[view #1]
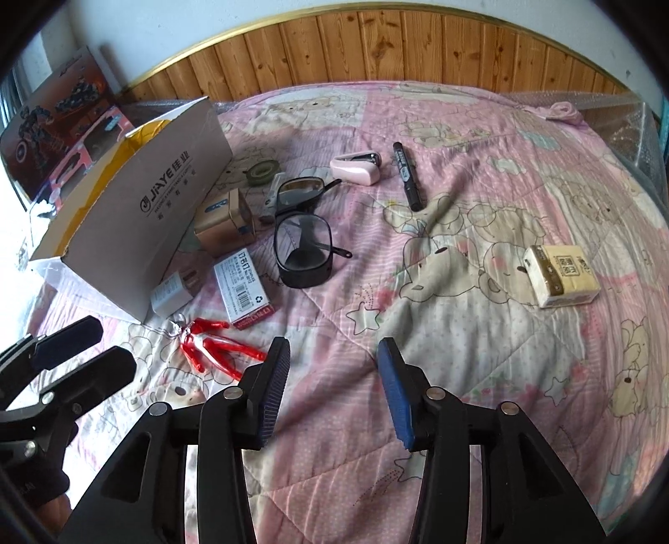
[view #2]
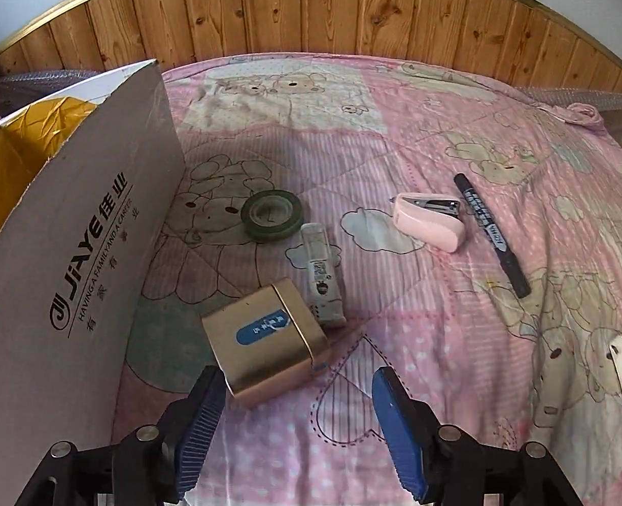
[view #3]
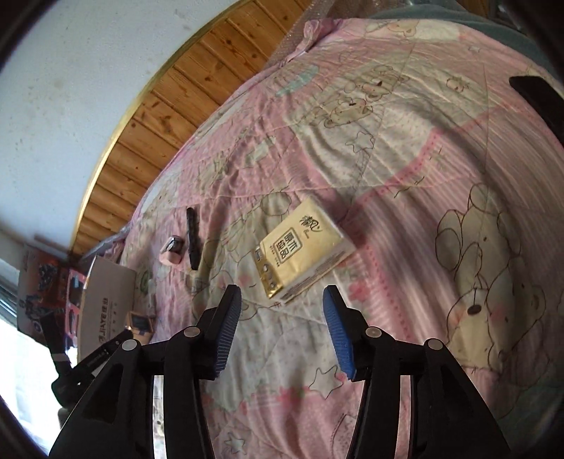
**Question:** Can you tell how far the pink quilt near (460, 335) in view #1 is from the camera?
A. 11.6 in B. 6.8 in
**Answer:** B

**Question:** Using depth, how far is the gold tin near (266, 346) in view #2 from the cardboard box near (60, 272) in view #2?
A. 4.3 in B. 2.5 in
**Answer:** A

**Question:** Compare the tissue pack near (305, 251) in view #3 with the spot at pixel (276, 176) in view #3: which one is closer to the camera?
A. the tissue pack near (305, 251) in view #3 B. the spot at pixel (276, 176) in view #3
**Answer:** A

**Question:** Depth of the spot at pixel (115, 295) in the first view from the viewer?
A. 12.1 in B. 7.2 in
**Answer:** B

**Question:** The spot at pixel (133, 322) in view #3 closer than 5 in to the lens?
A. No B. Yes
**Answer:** A

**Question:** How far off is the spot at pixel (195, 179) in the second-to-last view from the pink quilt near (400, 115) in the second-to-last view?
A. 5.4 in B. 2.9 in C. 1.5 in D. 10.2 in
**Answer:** D

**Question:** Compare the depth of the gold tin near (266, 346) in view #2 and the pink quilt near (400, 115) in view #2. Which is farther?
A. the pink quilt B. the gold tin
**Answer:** A

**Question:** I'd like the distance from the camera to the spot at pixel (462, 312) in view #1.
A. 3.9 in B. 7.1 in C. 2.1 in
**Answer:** B

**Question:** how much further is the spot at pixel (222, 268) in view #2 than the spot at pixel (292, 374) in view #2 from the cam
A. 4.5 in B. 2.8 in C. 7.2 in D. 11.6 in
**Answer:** B

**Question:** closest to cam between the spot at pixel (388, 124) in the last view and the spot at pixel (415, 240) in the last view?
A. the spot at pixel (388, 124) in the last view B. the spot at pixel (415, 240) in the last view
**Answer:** B

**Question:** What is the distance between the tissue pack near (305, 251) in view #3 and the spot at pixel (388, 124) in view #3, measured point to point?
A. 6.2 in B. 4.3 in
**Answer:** A

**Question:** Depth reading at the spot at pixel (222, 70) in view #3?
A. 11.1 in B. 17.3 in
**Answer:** B

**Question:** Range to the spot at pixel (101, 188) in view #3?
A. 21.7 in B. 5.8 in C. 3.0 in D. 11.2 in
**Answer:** A

